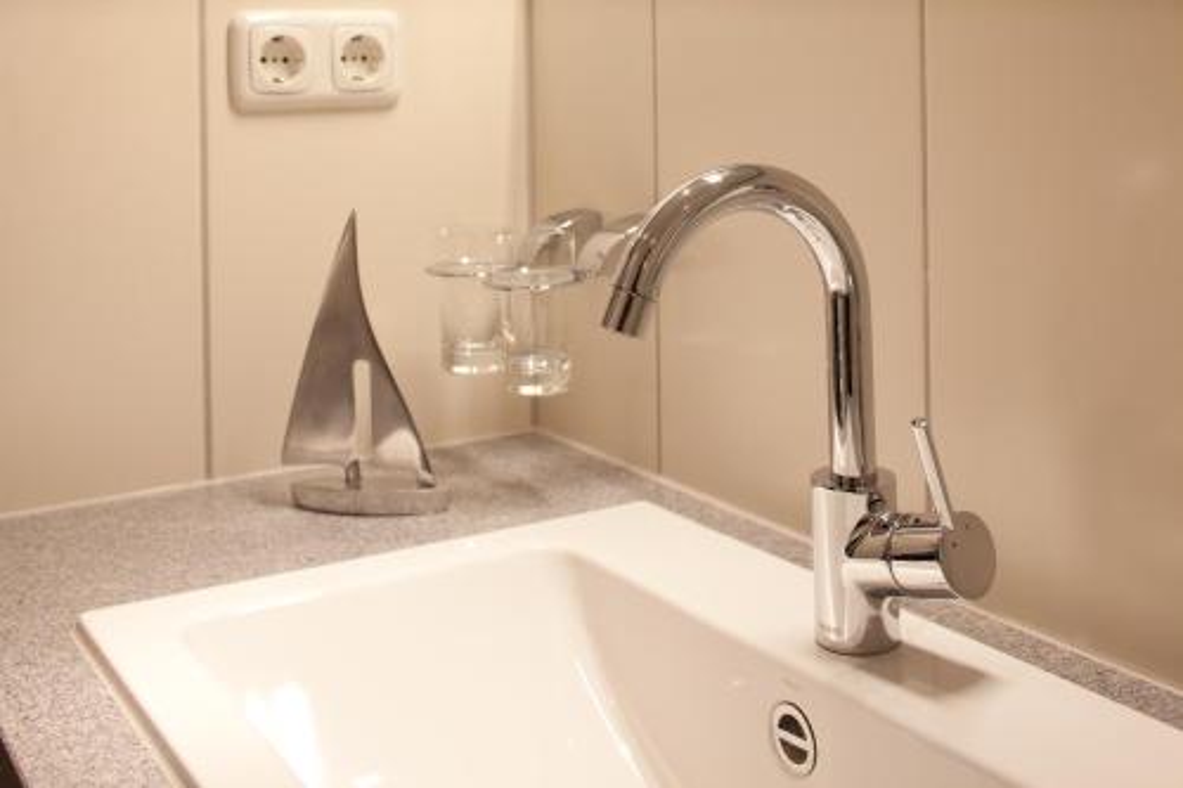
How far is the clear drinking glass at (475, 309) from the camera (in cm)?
127.3
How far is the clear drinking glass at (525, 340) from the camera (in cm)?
126.4
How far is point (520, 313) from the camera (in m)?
1.271
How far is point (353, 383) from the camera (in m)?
1.227
